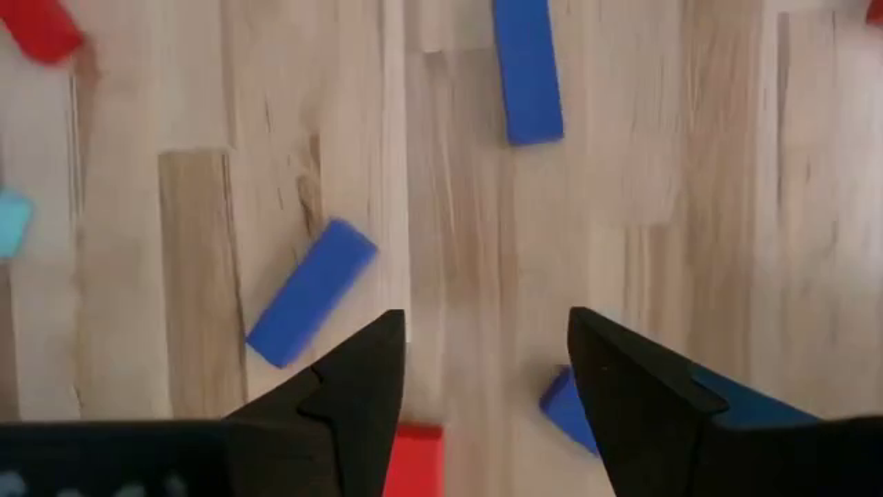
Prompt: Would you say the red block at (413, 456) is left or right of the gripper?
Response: left

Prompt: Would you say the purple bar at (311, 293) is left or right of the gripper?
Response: left

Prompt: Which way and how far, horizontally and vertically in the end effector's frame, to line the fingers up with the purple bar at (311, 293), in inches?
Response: left 3.1 in and down 1.6 in

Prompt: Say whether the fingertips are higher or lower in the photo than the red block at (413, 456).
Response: higher

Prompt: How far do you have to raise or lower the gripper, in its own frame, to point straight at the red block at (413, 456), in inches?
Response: down 4.5 in

